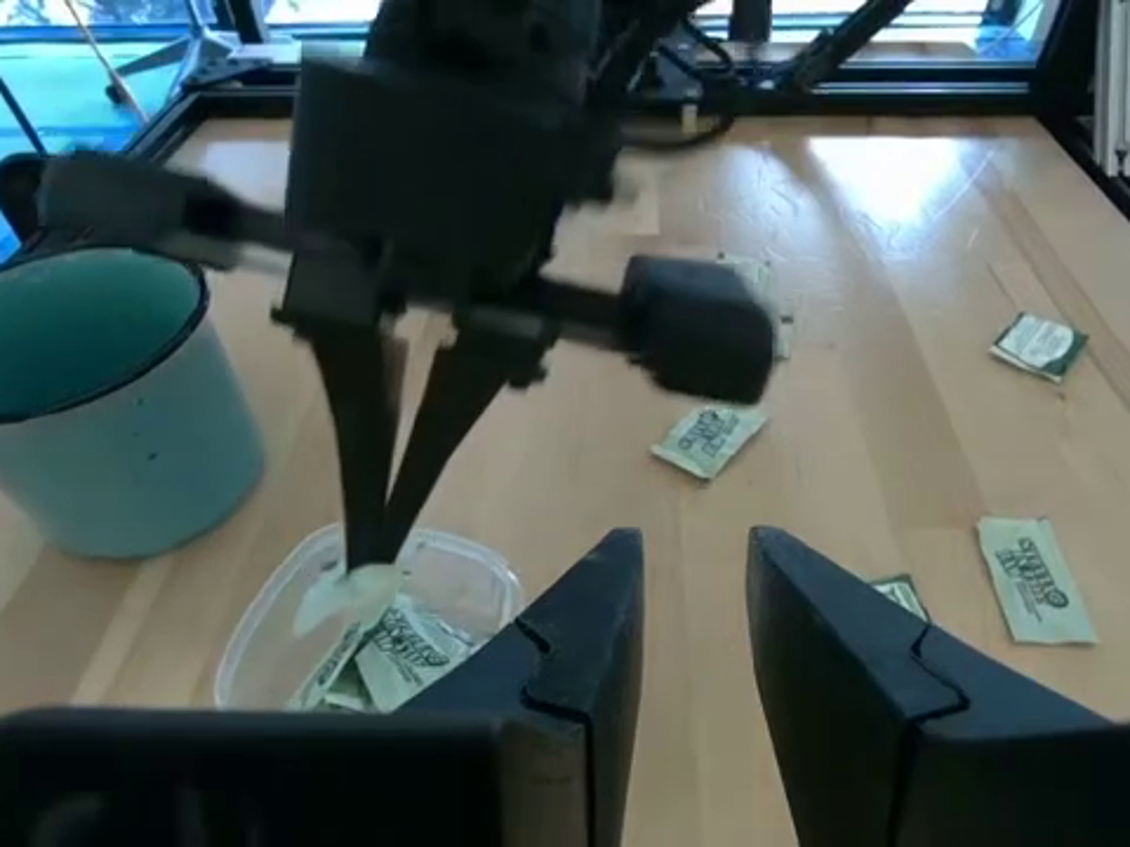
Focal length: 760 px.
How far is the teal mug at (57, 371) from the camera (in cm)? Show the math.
Physical size ≈ 13.2 cm
Edges: (19, 260), (121, 555)
Size in the image = √((121 - 19)² + (555 - 260)²) = 312 px
Distance = focal length · physical size / size in the image = 760 · 13.2 / 312 = 32.2 cm
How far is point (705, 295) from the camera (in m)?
0.204
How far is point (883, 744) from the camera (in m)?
0.063
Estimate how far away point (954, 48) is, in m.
0.693
